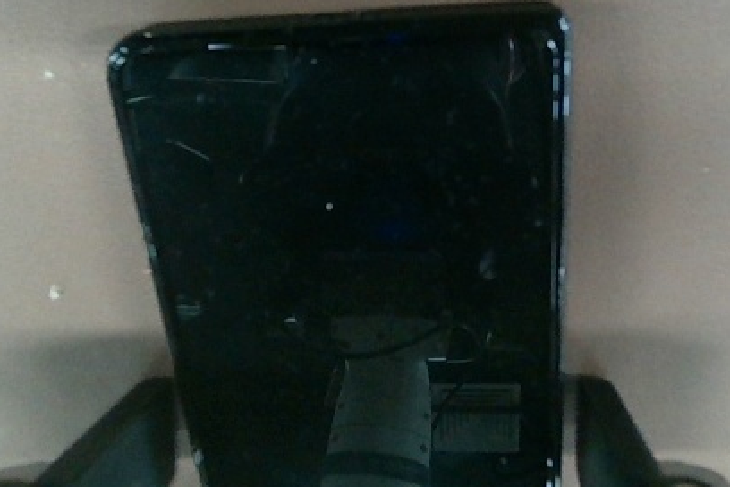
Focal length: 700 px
Point to a phone, then give the depth in centimetres.
Answer: (355, 285), 12 cm
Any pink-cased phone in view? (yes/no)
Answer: no
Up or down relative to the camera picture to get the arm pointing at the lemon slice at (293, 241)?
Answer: not in frame
